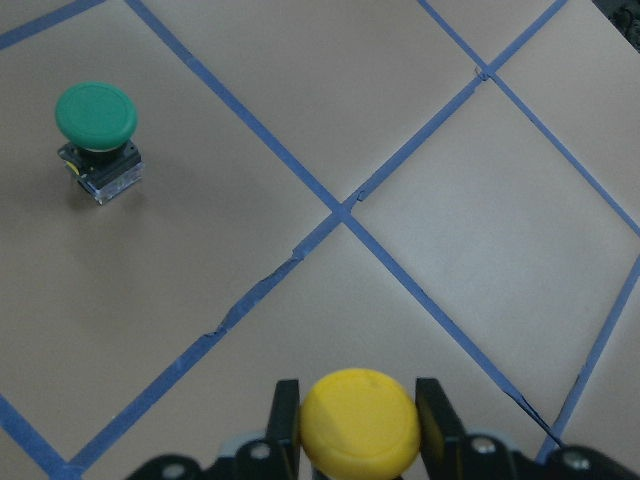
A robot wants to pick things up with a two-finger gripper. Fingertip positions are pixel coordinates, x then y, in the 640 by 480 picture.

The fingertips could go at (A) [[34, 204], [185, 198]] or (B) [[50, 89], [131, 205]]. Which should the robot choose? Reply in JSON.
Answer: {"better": "B", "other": "misses"}

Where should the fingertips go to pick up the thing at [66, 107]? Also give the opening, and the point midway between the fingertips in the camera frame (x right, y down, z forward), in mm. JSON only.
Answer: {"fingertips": [[41, 146], [157, 138]], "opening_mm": 59, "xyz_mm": [-122, -55, 258]}

